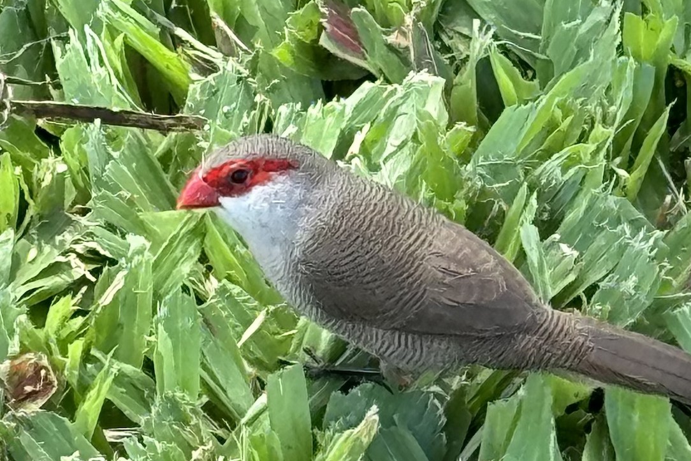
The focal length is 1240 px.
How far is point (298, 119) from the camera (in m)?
0.241
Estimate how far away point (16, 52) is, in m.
0.248
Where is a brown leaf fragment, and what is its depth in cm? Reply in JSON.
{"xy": [340, 32], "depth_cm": 24.6}
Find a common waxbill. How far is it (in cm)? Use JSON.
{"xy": [414, 277], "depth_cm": 20.9}
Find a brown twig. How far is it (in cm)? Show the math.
Location: (106, 116)
Endpoints: (8, 105), (204, 125)
Apparent size = sqrt((204 - 8)^2 + (125 - 105)^2) = 197 px
Actual size ≈ 3.7 cm
Depth = focal length * actual size / apparent size = 1240 * 3.7 / 197 = 23.3 cm
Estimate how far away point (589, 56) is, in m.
0.237
